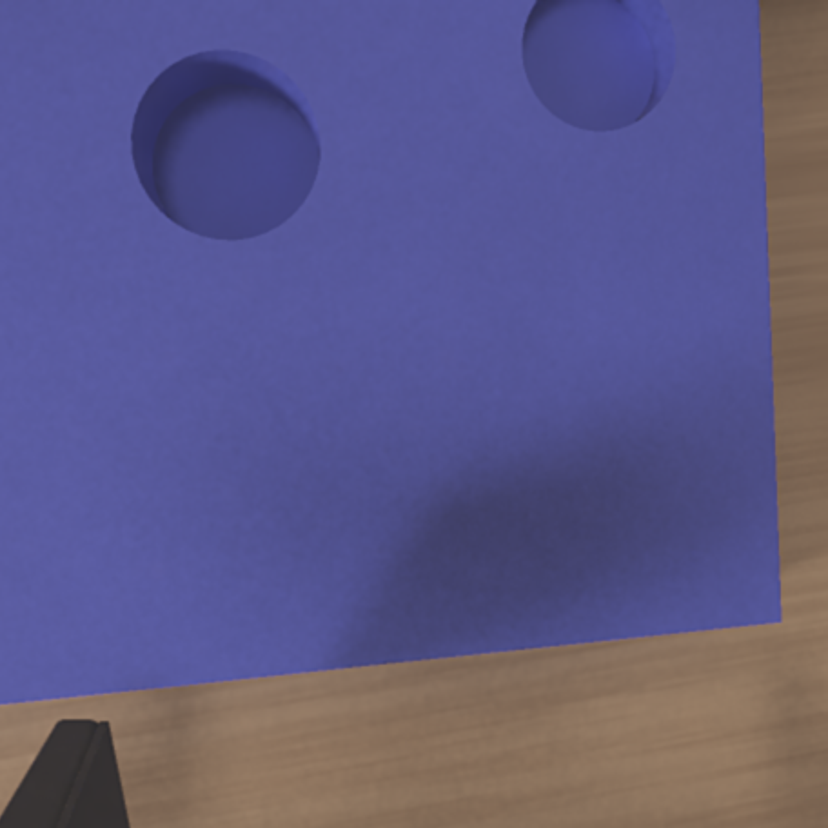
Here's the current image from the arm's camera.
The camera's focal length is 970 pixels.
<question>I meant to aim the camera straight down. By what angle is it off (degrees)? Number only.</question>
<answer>7</answer>
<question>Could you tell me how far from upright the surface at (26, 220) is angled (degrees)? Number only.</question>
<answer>90</answer>
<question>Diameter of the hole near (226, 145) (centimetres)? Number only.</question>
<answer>2.6</answer>
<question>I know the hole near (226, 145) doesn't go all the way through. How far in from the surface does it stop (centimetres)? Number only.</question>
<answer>1.7</answer>
